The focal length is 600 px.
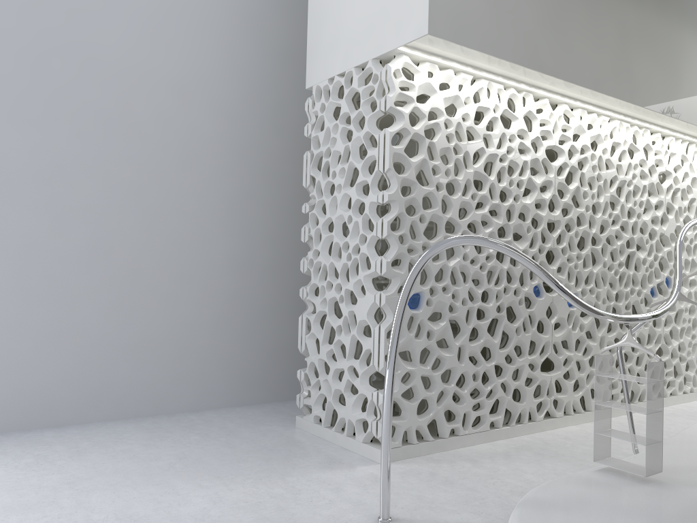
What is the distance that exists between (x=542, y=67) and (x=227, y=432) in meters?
4.09

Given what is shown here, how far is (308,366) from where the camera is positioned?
5384 millimetres

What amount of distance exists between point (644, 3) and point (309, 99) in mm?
3431

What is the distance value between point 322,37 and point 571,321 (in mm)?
3567

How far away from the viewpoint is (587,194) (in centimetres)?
603

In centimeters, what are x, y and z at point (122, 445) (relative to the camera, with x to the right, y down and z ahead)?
(-180, 146, 481)

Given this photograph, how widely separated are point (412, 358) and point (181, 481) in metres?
1.90

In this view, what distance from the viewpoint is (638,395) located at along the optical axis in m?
6.56

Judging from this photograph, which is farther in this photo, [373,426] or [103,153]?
[103,153]

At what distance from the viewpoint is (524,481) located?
4.20 metres

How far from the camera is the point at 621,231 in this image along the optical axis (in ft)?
21.2

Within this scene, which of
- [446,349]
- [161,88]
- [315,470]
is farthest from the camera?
[161,88]

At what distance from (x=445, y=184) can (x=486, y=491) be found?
91.6 inches

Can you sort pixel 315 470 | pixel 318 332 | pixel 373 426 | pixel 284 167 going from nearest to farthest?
pixel 315 470
pixel 373 426
pixel 318 332
pixel 284 167

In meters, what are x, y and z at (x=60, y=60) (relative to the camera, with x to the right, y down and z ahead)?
(-2.54, -1.77, 5.32)

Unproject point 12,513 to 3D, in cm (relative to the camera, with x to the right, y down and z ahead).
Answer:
(-191, 143, 343)

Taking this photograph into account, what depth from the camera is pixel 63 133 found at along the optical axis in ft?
17.5

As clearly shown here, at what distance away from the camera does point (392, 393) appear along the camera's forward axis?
346 cm

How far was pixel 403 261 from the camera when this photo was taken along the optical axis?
4671 mm

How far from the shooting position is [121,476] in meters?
4.08

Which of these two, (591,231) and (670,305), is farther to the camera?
(591,231)

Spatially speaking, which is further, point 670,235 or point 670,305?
point 670,235

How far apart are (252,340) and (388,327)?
90.2 inches
